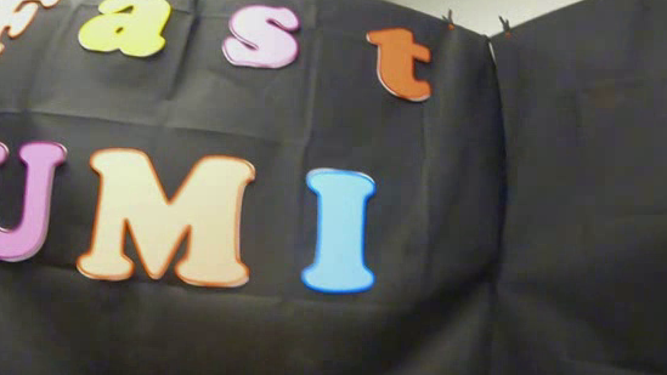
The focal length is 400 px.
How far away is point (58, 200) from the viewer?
0.70 metres

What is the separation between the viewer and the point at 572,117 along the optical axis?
91.7 cm

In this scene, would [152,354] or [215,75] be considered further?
[215,75]

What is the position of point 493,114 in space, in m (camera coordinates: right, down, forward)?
(0.495, -0.276, 1.162)

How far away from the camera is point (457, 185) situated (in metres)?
1.02

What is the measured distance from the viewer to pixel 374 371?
822 mm

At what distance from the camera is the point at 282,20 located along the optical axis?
1.03 meters

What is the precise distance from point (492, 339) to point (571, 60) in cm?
90.6

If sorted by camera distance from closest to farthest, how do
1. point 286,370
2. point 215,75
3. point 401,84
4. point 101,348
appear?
point 101,348 < point 286,370 < point 215,75 < point 401,84

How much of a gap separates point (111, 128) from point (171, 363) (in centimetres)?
59.6

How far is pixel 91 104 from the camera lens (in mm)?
784

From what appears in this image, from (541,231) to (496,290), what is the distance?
0.22 meters

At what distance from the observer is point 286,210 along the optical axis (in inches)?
33.27

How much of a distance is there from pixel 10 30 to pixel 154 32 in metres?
0.43

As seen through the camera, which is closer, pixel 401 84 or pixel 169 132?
pixel 169 132

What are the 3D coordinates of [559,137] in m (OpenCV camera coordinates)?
(0.600, -0.183, 0.946)

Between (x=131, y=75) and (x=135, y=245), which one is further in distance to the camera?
(x=131, y=75)

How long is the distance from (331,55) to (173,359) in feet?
3.04

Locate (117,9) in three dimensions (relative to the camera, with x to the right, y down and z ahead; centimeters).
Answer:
(-54.1, -59.4, 87.9)

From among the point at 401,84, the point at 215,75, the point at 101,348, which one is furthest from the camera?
the point at 401,84

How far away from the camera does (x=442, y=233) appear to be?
37.92 inches

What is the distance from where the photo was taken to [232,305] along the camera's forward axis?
75.3 centimetres

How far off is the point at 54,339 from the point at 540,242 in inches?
45.62
